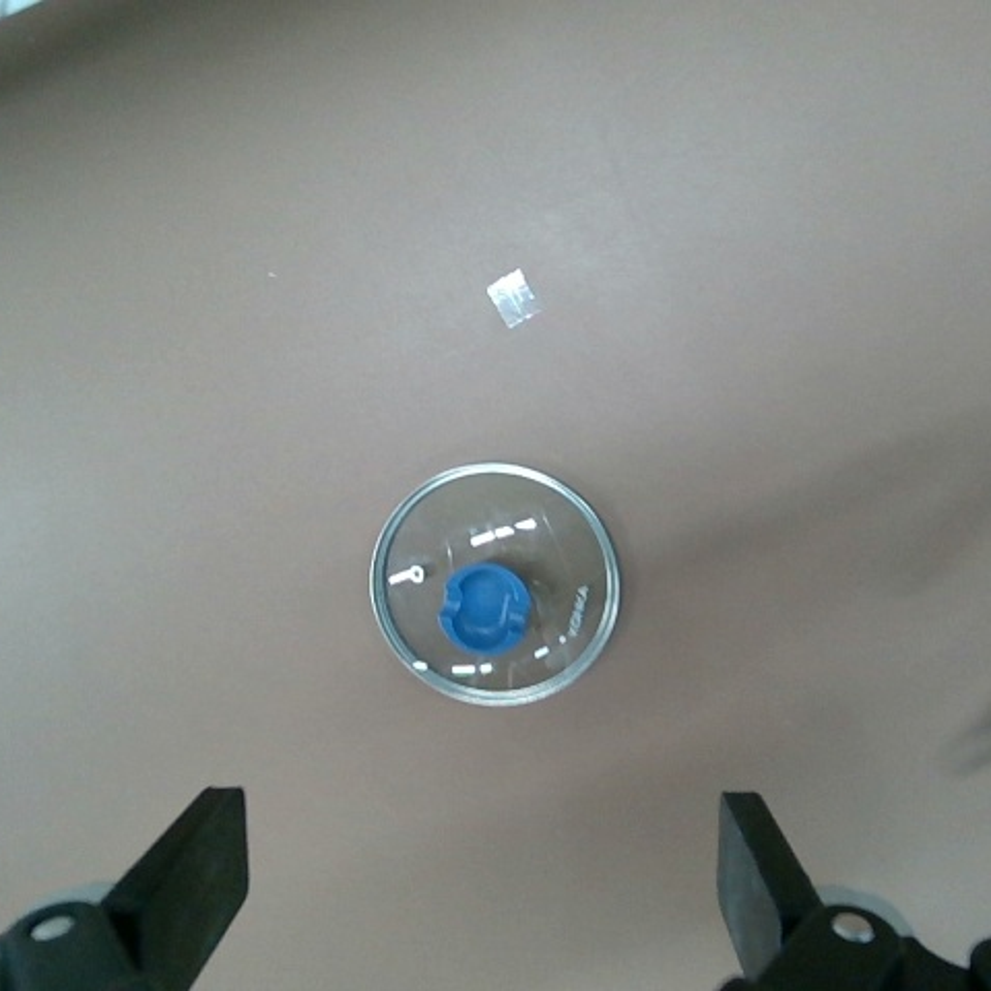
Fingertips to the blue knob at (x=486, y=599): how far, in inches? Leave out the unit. 13.6
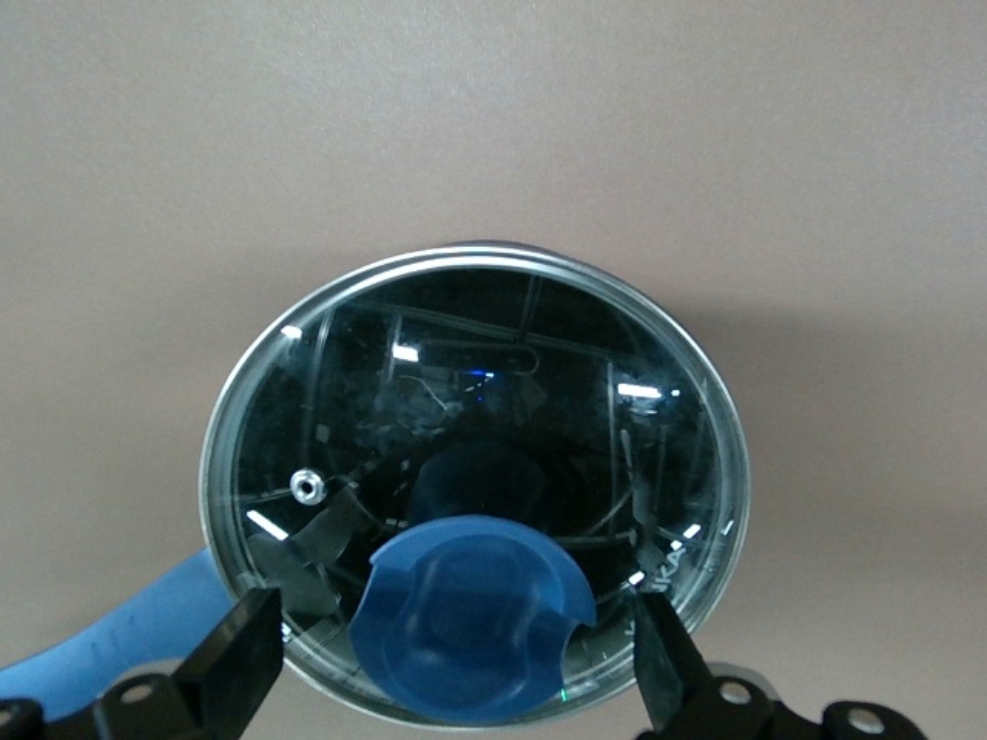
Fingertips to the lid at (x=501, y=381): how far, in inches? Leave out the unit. 2.7
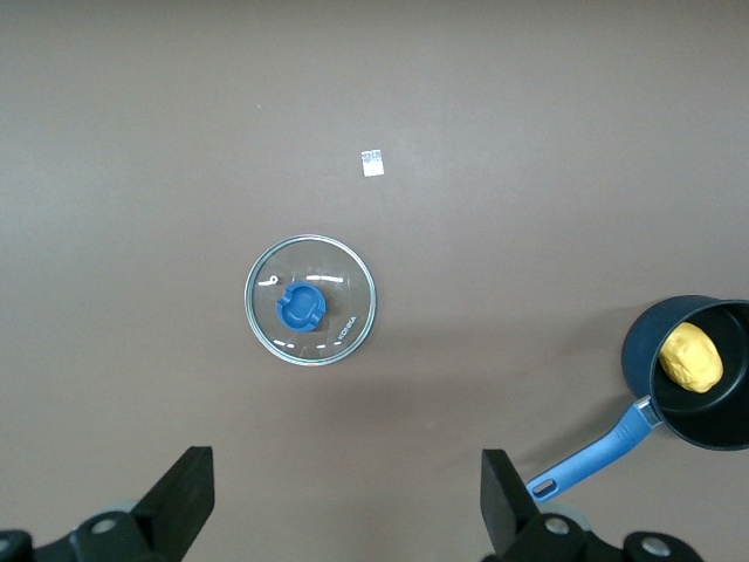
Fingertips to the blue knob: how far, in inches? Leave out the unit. 15.4
